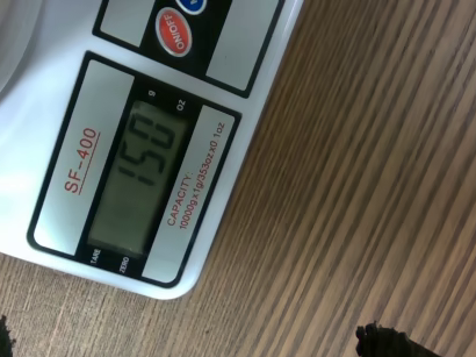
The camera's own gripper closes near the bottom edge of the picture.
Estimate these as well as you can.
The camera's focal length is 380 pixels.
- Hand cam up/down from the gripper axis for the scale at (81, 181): up
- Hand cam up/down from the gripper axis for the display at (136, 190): up
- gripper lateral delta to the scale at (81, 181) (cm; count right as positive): -3.8
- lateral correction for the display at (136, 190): left
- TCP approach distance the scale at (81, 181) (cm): 4.8
